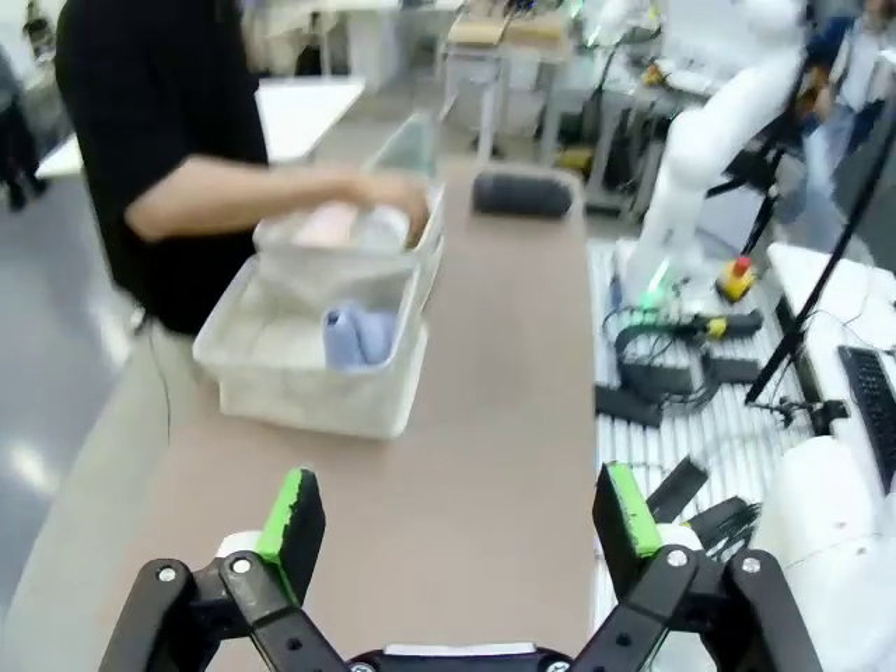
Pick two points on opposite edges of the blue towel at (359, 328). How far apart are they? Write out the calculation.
Real size ≈ 7.4 cm
Edge pixels: (359, 307), (359, 368)
Size in the image = 368 − 307 = 61 px
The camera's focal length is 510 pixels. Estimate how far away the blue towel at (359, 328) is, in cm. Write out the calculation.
Depth = focal length × real size ÷ size in the image = 510 × 7.4 ÷ 61 = 61.9 cm
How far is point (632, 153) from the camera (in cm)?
250.5
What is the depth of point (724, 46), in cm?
199.1
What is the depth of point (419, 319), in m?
0.775
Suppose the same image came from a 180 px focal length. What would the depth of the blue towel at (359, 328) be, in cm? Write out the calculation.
Depth = focal length × real size ÷ size in the image = 180 × 7.4 ÷ 61 = 21.8 cm
